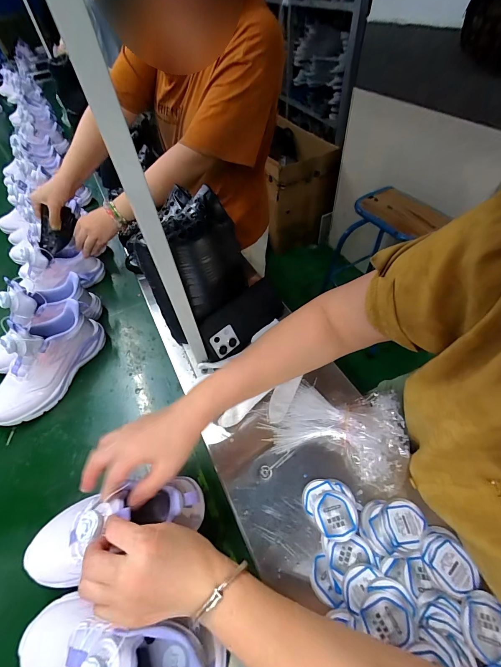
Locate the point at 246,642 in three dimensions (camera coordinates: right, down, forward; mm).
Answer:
(-4, 248, 250)

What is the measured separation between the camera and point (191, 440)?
1.037 ft

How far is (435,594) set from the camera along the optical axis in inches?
12.42

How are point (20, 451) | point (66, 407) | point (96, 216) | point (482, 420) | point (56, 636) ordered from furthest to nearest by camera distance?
1. point (96, 216)
2. point (66, 407)
3. point (20, 451)
4. point (56, 636)
5. point (482, 420)

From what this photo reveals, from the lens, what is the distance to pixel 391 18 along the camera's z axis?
99.4cm

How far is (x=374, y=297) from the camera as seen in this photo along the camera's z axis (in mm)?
294

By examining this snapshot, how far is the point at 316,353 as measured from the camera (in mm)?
368

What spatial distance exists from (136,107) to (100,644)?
2.966 feet

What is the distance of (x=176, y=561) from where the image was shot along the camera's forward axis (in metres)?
0.265

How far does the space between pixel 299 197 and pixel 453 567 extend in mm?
1524

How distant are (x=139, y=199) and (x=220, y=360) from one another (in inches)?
11.47

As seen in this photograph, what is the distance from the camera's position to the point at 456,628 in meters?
0.302

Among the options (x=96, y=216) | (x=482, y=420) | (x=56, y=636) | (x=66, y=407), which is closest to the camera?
(x=482, y=420)

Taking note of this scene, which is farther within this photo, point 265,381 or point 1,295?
point 1,295

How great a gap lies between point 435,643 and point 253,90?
770 millimetres

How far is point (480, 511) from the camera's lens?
0.282 meters

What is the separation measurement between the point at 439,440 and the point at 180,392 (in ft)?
1.201

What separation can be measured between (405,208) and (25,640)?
4.487 feet

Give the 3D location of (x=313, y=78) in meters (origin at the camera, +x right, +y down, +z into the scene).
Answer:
(0.346, -1.419, 1.602)

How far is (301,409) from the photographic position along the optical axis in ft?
1.402

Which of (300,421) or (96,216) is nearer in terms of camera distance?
(300,421)

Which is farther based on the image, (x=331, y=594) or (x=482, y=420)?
(x=331, y=594)

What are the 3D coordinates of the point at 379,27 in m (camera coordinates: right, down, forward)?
(0.446, -1.066, 1.003)
